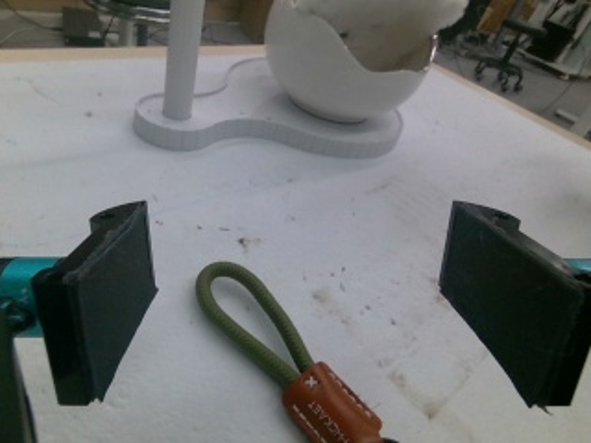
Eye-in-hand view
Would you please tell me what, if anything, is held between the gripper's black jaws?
Nothing; the jaws are open.
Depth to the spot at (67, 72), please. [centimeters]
The spot at (67, 72) sits about 31.2 centimeters away.
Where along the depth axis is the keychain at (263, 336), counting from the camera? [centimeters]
Estimated at 17.9 centimeters.
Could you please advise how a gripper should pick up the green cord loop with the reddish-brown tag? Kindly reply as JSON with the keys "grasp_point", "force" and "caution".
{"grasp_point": "the reddish-brown tag, closing on its two sides", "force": "gentle but firm", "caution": "the cord loop is flexible and may swing or snag when lifted"}
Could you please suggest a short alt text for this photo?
Open gripper over a cord keychain on a white table
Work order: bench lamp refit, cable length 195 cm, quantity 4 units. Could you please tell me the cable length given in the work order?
195 cm
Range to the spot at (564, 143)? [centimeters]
Maybe 51.2 centimeters.
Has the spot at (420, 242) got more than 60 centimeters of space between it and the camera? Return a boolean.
false
